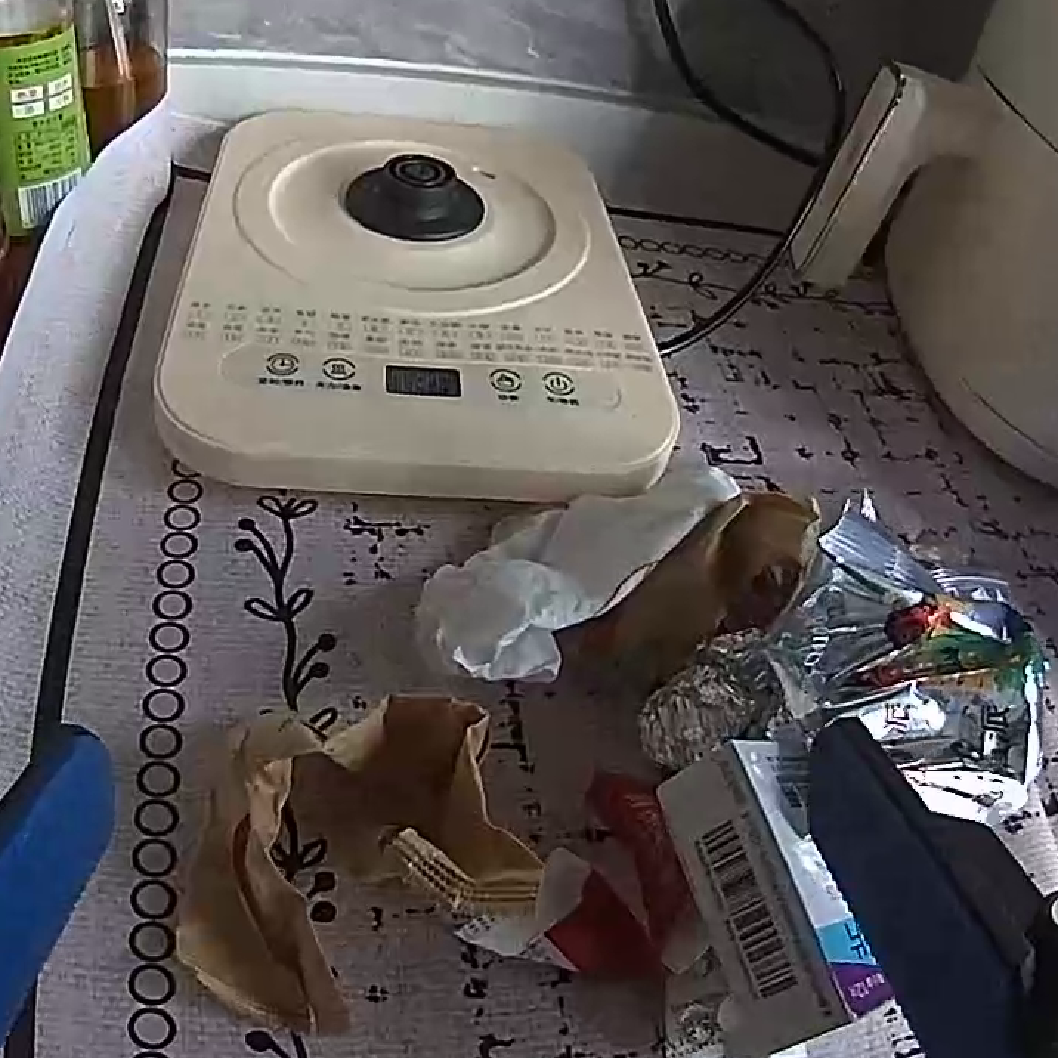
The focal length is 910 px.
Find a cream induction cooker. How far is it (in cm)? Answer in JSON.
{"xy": [401, 305], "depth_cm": 31.4}
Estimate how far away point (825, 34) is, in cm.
40.2
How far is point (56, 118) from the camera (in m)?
0.290
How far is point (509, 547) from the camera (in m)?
0.263
